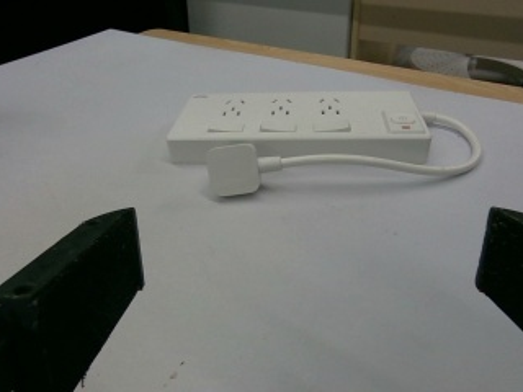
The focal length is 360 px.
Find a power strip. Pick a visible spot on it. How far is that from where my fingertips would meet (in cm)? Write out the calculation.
Where the fingertips would meet: pixel (303, 216), depth ≈ 11.2 cm
Power strip: pixel (295, 124), depth ≈ 29.5 cm
Forward = object depth − fingertip depth = 29.5 − 11.2 = 18.3 cm
Right of the fingertips ≈ 0.7 cm
Down from the fingertips ≈ -6.5 cm
Total distance = √(forward² + right² + down²) = √(18.3² + 0.7² + (-6.5)²) = 19.4 cm
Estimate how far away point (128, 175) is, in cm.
29.8
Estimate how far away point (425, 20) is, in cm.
131.5
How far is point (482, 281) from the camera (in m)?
0.09
